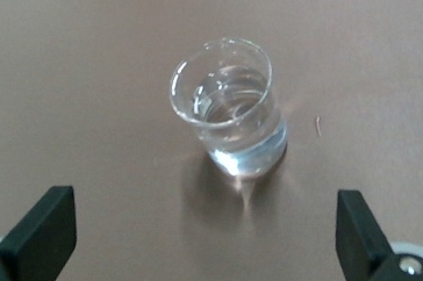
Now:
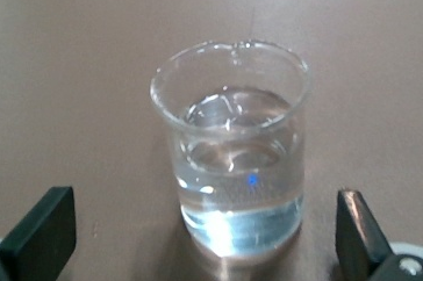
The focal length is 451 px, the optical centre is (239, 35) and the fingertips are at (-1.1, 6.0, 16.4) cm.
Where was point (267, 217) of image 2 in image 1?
[261, 148]
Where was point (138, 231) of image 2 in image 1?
[178, 163]
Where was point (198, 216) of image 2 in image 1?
[215, 155]
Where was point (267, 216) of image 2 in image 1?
[261, 147]
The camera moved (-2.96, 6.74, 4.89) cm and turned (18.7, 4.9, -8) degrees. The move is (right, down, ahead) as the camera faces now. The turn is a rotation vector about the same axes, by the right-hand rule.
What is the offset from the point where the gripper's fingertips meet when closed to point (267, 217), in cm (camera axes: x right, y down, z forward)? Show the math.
Match in image 1: (261, 148)
Lens distortion: small
Without the rotation = (261, 148) rotated by (-18.7, -4.9, 8) degrees = (193, 325)
Disparity in y = 325 − 217 = 108 px
Pixels from centre = 325 − 35 = 290 px
Depth = (focal length × move down − pixels from centre × move ahead) / disparity = (451 × 6.74 − 290 × 4.89) / 108 = (3039.74 − 1418.1) / 108 = 1621.64 / 108 = 15.0 cm
Right of the camera = (x − centre x) × depth / focal length = (267 − 239) × 15.0 / 451 = 0.9 cm
Down from the camera = (y − centre y) × depth / focal length = (217 − 35) × 15.0 / 451 = 6.1 cm
From the fingertips = (right, down, depth) − fingertips = (0.9, 6.1, 15.0) − (-1.1, 6.0, 16.4) = (2.0, 0.1, -1.4) cm
Between the fingers? maybe
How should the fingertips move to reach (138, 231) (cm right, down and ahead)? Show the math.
Match in image 1: (178, 163)
Lens distortion: small
Without the rotation = (178, 163) rotated by (-18.7, -4.9, 8) degrees = (92, 334)
Disparity in y = 334 − 231 = 103 px
Pixels from centre = 334 − 35 = 299 px
Depth = (focal length × move down − pixels from centre × move ahead) / disparity = (451 × 6.74 − 299 × 4.89) / 103 = (3039.74 − 1462.11) / 103 = 1577.63 / 103 = 15.3 cm
Right of the camera = (x − centre x) × depth / focal length = (138 − 239) × 15.3 / 451 = -3.4 cm
Down from the camera = (y − centre y) × depth / focal length = (231 − 35) × 15.3 / 451 = 6.6 cm
From the fingertips = (right, down, depth) − fingertips = (-3.4, 6.6, 15.3) − (-1.1, 6.0, 16.4) = (-2.3, 0.6, -1.1) cm
Between the fingers? maybe
